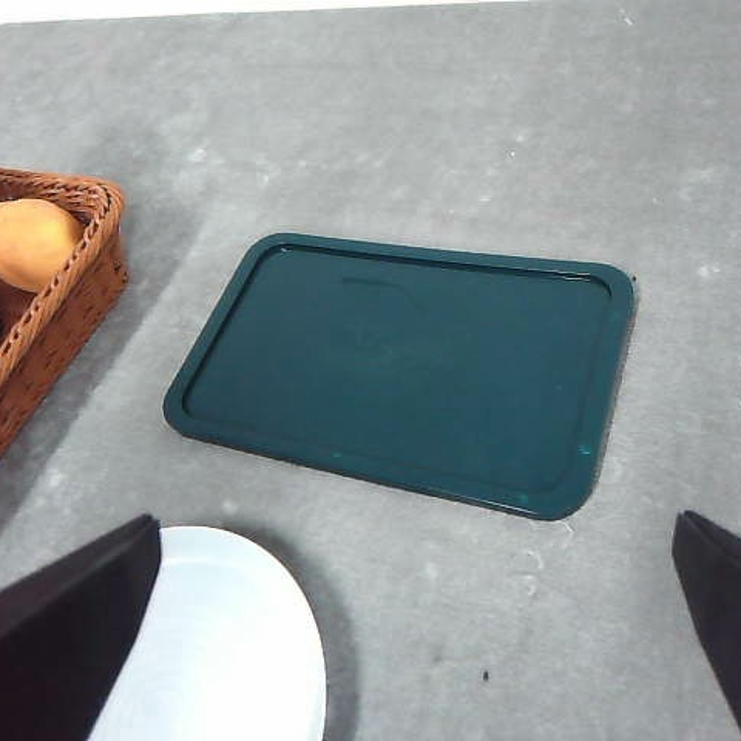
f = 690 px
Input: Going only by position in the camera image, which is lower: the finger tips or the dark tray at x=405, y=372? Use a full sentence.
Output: In the camera image, the finger tips appear lower than the dark tray at x=405, y=372.
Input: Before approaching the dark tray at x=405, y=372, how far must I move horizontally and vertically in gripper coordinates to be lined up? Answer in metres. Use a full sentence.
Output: In gripper coordinates, pointing the fingers straight at the dark tray at x=405, y=372 calls for a shift of 0.007 meters left and 0.081 meters down.
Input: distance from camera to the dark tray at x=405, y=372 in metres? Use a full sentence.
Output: The distance between the camera and the dark tray at x=405, y=372 comes out to 0.416 meters.
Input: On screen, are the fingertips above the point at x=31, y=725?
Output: Yes.
